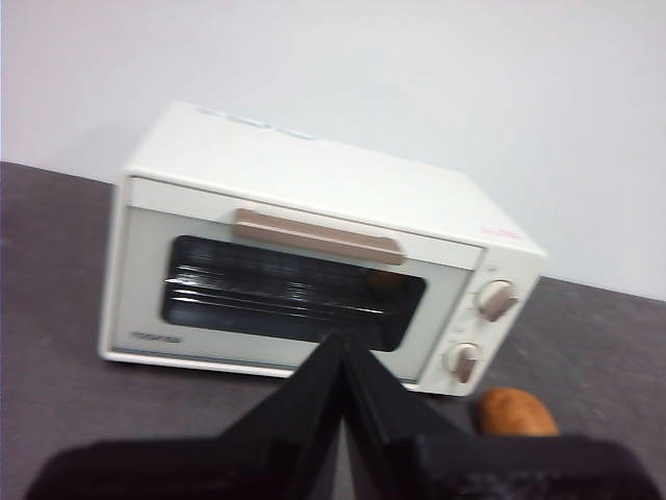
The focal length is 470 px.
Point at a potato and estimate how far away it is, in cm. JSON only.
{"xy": [516, 413], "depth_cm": 45.8}
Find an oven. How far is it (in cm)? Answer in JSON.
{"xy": [312, 261], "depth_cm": 39.2}
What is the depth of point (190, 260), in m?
0.375
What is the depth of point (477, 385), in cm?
56.4
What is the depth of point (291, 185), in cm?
38.5
